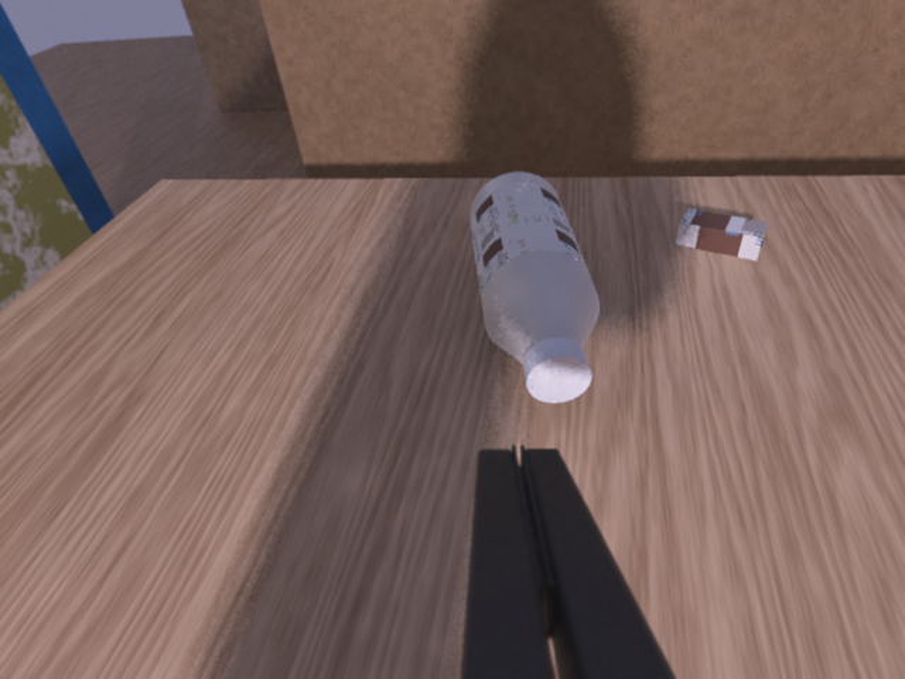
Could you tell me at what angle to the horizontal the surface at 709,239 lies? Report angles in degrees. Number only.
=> 90
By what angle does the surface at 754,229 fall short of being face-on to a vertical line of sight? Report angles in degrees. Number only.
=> 2
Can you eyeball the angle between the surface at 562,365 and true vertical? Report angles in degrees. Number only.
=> 0
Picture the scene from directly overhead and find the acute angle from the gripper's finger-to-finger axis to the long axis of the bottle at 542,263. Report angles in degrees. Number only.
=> 87
